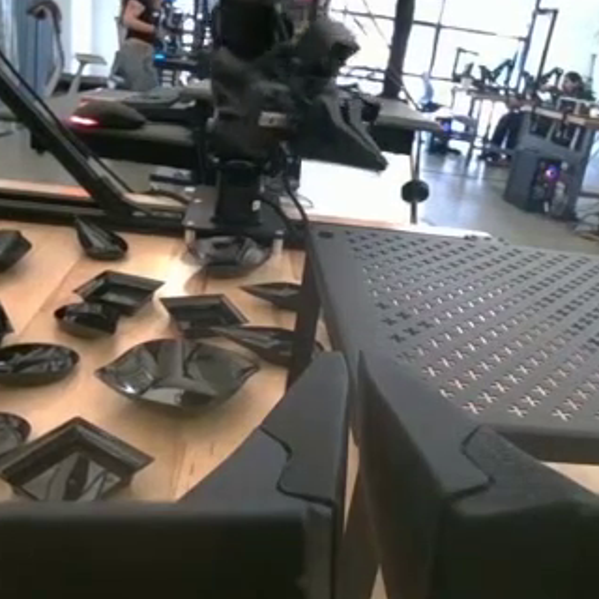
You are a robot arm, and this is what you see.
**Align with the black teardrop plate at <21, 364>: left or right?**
left

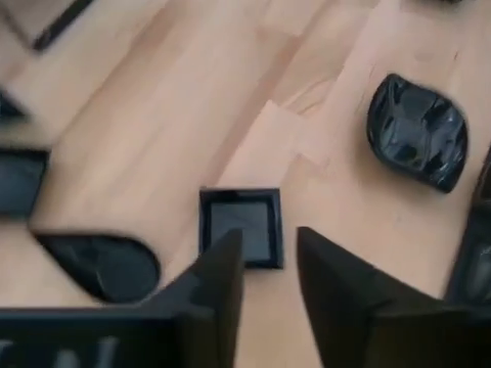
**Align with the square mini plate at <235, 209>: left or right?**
left

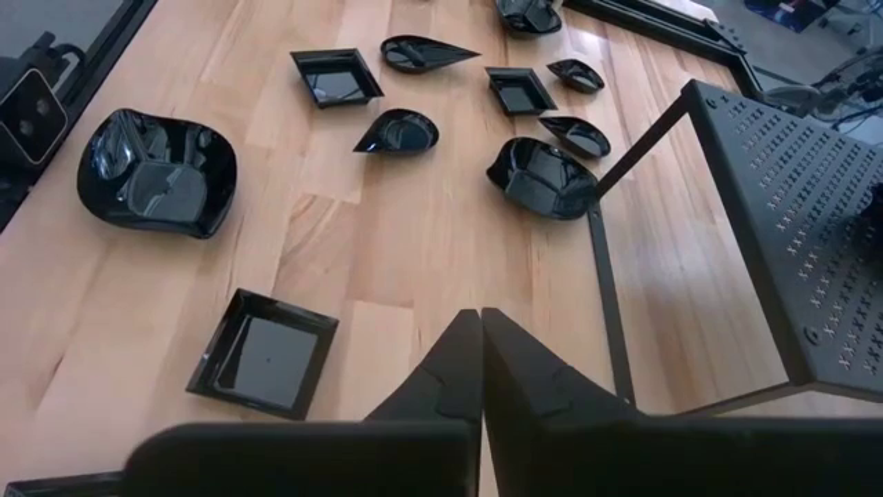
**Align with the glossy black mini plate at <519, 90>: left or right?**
right

